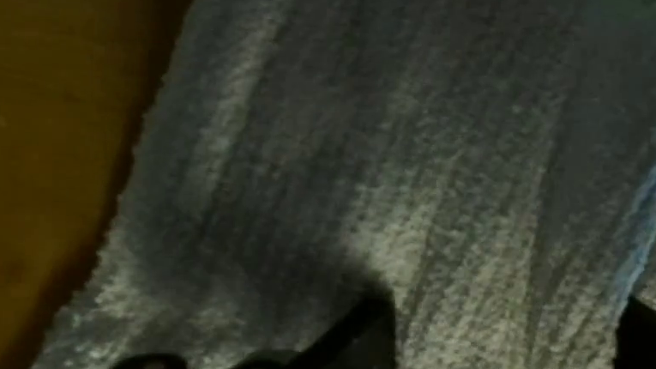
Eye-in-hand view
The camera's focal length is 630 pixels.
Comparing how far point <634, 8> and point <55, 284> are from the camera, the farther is point <55, 284>.
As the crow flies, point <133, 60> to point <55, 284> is 2 in.
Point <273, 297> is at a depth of 6 in.
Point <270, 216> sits 5 in from the camera.
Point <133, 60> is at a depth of 6 in.
